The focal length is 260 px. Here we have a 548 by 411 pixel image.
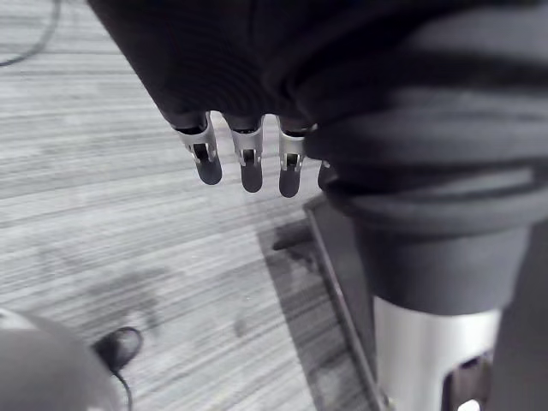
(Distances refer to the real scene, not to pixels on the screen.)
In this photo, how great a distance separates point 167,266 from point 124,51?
562mm

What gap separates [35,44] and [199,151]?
74.1cm

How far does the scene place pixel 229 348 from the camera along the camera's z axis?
1.902 ft

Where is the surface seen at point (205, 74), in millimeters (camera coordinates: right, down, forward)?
(-21, -40, 73)

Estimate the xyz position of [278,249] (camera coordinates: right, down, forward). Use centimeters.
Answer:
(-0.6, 9.3, 69.0)

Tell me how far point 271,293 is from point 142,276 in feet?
0.968

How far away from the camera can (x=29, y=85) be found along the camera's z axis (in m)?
0.541

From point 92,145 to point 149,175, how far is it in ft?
0.424

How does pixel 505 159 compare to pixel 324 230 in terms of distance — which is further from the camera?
pixel 324 230

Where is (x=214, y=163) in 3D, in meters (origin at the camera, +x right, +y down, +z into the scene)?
(-0.041, -0.032, 0.159)

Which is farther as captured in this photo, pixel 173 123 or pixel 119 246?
pixel 119 246

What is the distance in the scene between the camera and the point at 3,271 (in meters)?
0.452

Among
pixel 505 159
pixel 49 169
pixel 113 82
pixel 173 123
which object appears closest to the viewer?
pixel 505 159

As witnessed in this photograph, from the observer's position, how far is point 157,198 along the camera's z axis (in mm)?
593

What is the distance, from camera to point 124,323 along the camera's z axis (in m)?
0.509

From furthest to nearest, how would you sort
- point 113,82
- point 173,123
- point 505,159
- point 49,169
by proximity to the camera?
point 113,82 → point 49,169 → point 173,123 → point 505,159

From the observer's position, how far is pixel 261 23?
49mm

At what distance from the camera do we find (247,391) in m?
0.575

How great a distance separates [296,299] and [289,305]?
0.99 inches

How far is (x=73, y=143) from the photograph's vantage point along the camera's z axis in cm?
55.0

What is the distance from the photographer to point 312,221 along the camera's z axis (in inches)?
18.16

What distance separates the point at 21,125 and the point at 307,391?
864mm

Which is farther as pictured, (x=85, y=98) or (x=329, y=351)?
(x=329, y=351)
